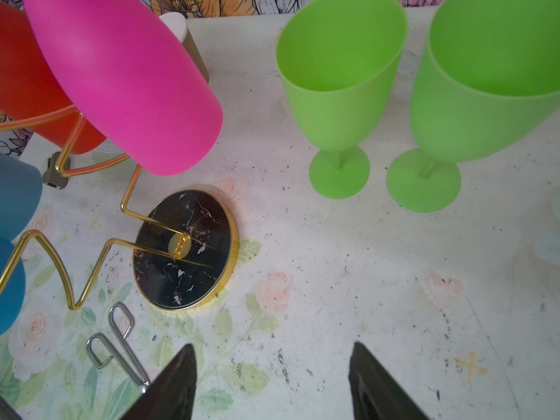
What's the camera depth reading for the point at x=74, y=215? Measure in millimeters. 412
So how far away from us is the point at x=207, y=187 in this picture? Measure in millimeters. 355
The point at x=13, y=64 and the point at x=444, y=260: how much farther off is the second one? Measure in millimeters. 82
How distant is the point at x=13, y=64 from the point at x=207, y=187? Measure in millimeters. 214
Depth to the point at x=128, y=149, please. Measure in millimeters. 166
